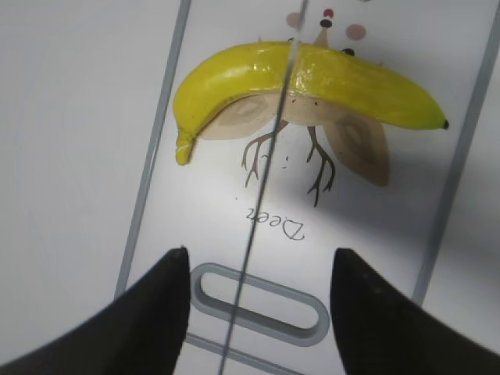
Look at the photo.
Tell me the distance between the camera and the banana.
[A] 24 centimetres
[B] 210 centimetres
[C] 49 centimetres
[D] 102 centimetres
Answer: A
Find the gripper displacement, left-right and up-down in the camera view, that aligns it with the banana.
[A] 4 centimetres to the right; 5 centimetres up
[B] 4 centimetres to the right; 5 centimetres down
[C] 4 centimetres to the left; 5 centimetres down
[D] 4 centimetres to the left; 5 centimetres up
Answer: A
